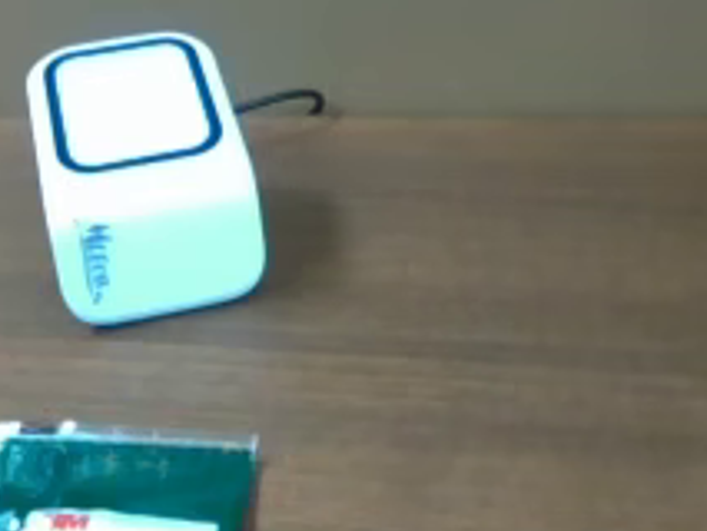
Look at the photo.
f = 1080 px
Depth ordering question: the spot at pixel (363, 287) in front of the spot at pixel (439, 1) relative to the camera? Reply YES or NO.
YES.
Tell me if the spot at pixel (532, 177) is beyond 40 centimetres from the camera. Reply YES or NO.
YES.
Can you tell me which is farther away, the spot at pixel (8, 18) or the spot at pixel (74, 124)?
the spot at pixel (8, 18)
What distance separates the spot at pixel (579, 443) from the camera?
Maybe 38.8 centimetres.
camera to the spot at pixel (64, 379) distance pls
I'd say 43.0 centimetres.
